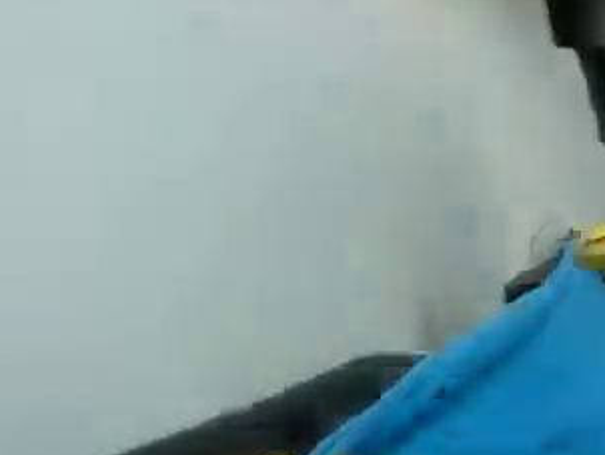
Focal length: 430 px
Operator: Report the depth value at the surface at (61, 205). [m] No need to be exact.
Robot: 0.49
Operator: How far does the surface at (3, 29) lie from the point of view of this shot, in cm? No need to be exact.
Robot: 45
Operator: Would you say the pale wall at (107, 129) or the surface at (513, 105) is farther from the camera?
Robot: surface at (513, 105)
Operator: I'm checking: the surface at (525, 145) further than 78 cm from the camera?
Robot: yes
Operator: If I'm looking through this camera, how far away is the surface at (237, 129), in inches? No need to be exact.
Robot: 27
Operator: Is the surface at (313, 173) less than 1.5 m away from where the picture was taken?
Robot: yes
